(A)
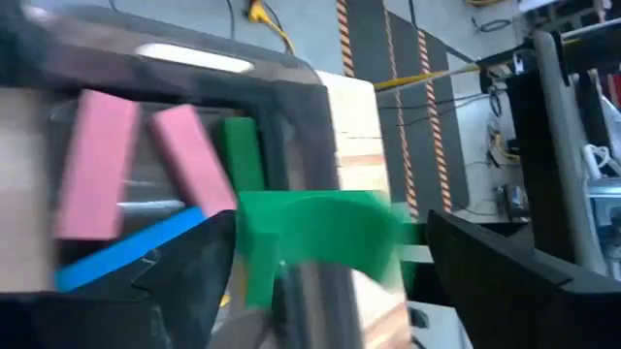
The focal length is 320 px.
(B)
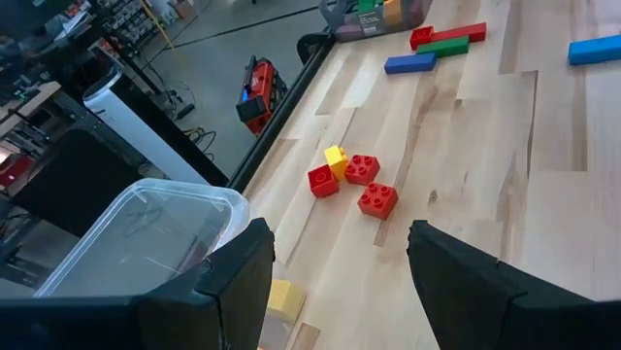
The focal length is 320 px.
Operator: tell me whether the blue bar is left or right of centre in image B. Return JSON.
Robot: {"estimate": "right"}
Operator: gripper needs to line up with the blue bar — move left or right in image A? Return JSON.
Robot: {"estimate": "left"}
